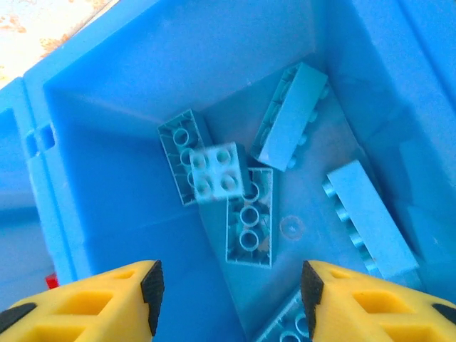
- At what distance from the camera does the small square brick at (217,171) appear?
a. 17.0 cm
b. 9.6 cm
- a.
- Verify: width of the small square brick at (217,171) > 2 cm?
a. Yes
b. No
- a.
